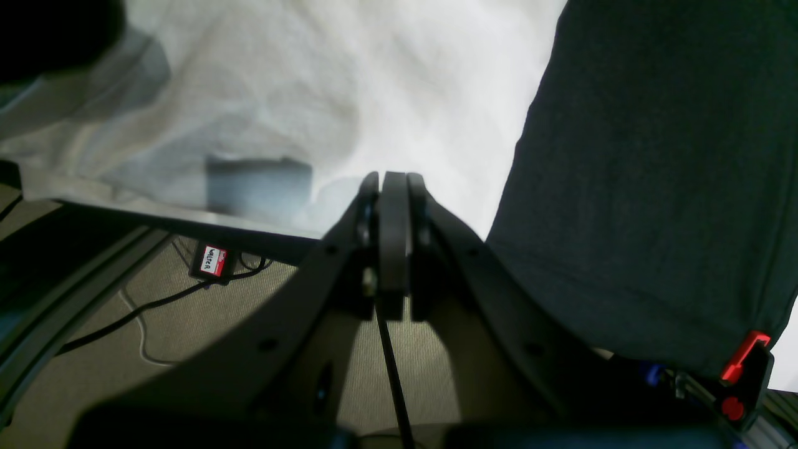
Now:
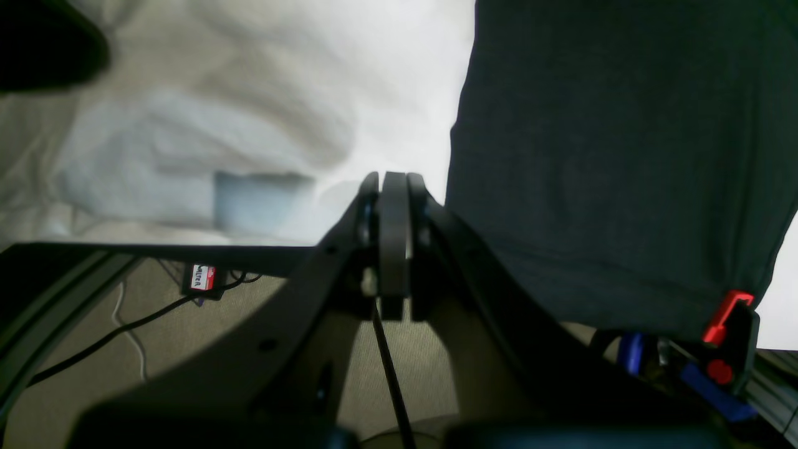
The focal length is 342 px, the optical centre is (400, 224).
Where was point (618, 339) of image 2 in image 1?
[637, 366]
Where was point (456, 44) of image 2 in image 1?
[532, 64]
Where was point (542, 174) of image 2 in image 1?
[595, 200]
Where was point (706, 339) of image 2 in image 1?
[724, 377]
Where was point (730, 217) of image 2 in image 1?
[766, 259]
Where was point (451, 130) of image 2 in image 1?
[516, 145]
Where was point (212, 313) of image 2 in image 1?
[217, 298]
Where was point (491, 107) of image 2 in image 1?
[556, 129]
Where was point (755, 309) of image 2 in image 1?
[771, 350]
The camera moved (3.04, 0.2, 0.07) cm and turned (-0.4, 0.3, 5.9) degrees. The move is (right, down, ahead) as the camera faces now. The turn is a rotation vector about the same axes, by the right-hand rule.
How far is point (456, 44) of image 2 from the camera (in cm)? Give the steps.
In image 1: (532, 64)
Lens distortion: small
Corrected for the turn = (532, 64) rotated by (0.4, -0.3, -5.9) degrees = (513, 49)
Parallax in x = 513 − 456 = 57 px
Pixels from centre = 513 − 400 = 113 px
Depth = (focal length × move right − pixels from centre × move ahead) / parallax = (342 × 3.04 − 113 × 0.07) / 57 = (1039.68 − 7.91) / 57 = 1031.77 / 57 = 18.1 cm
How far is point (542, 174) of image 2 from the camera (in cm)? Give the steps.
In image 1: (595, 200)
Lens distortion: small
Corrected for the turn = (595, 200) rotated by (0.4, -0.3, -5.9) degrees = (589, 178)
Parallax in x = 589 − 542 = 47 px
Pixels from centre = 589 − 400 = 189 px
Depth = (focal length × move right − pixels from centre × move ahead) / parallax = (342 × 3.04 − 189 × 0.07) / 47 = (1039.68 − 13.23) / 47 = 1026.45 / 47 = 21.8 cm
